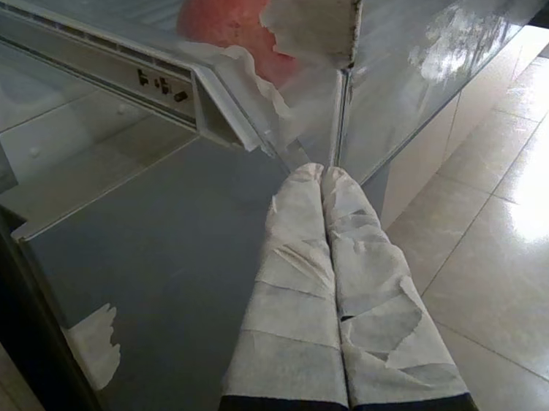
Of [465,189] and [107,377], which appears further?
[465,189]

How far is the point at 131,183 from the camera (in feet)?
1.200

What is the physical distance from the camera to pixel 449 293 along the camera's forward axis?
1308 mm

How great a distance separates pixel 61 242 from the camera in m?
0.339

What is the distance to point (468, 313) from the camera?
1257 mm

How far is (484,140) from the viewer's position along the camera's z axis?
6.098ft

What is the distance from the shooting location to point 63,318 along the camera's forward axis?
376 millimetres

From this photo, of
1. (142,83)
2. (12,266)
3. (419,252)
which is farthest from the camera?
(419,252)

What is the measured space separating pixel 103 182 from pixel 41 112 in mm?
70

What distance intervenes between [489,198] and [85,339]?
1496mm

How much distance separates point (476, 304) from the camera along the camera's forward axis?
127.6 centimetres

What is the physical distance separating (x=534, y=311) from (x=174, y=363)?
1.086 meters

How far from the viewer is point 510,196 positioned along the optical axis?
5.278 ft

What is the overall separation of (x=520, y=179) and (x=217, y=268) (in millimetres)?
1507

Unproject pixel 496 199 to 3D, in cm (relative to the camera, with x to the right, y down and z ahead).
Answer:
(75.3, -2.0, 159.7)

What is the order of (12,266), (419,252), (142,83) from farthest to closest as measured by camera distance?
(419,252)
(12,266)
(142,83)

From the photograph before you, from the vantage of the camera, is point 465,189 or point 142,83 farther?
point 465,189

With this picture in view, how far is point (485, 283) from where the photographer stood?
4.363ft

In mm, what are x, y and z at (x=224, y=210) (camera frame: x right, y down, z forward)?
(-49, 5, 467)

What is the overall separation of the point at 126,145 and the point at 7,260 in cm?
13.3

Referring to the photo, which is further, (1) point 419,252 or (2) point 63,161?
(1) point 419,252

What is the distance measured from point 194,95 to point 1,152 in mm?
183

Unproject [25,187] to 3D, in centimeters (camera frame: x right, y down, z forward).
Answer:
(-18.8, -1.4, 36.0)
